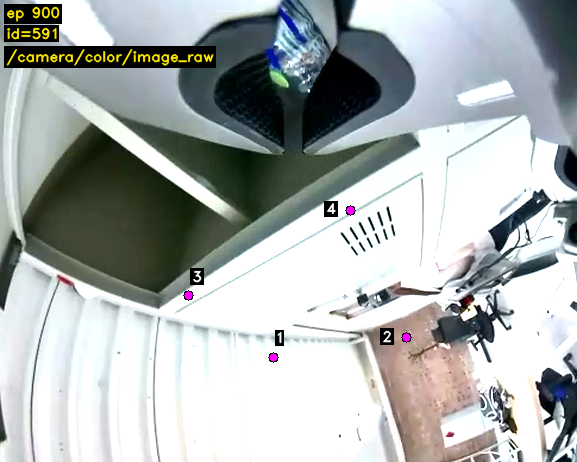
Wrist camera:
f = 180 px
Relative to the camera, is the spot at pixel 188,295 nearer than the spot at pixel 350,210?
No.

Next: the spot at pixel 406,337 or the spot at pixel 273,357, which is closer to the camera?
The spot at pixel 273,357.

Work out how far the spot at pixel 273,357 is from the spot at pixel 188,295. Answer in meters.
Approximately 2.00 m.

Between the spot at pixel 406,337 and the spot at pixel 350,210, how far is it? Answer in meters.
Approximately 4.71 m.

